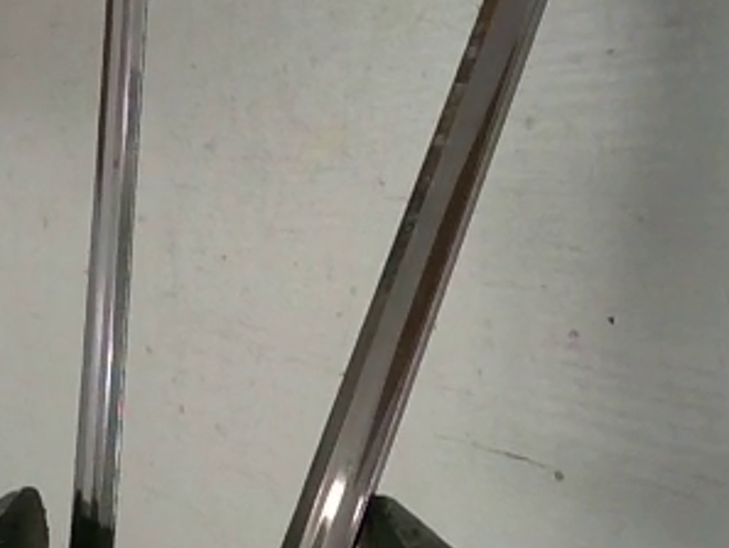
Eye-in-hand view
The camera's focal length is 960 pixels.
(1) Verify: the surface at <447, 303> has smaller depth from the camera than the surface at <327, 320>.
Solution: yes
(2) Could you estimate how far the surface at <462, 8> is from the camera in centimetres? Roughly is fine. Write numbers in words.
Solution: twenty-five centimetres
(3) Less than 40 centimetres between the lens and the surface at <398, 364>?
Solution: yes
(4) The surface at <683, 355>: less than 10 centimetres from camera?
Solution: no
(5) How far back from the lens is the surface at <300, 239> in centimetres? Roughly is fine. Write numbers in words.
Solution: thirty-one centimetres
